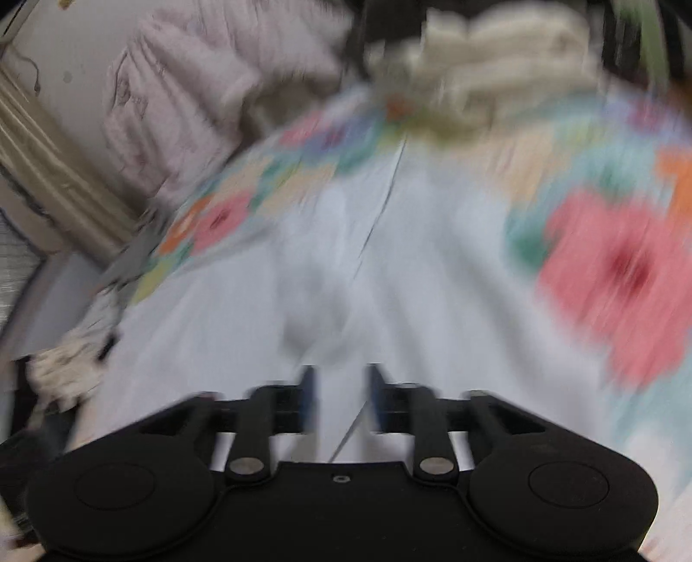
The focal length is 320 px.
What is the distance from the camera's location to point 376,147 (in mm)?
441

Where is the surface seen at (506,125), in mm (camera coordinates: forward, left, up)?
(310, -202, 213)

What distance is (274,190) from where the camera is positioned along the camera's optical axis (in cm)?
51.8

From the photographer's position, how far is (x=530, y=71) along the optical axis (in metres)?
0.256

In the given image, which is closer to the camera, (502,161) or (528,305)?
(528,305)

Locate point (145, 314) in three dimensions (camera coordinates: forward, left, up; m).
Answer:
(0.504, 0.345, -0.023)

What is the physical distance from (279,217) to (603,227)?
0.386 metres

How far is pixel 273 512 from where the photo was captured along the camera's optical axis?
0.154 feet

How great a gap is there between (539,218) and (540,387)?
0.492 feet

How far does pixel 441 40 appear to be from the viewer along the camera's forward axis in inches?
10.34

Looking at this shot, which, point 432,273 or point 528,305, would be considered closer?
point 528,305

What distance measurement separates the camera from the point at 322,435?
215 mm

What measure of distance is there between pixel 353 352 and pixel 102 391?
50.3 centimetres

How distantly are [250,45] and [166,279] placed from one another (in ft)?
2.344

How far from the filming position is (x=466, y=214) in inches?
10.44

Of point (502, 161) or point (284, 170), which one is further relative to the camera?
point (284, 170)

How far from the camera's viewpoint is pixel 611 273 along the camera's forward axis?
176 millimetres

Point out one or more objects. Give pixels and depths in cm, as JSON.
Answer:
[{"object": "pale pink quilt", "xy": [194, 108], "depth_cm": 72.5}]
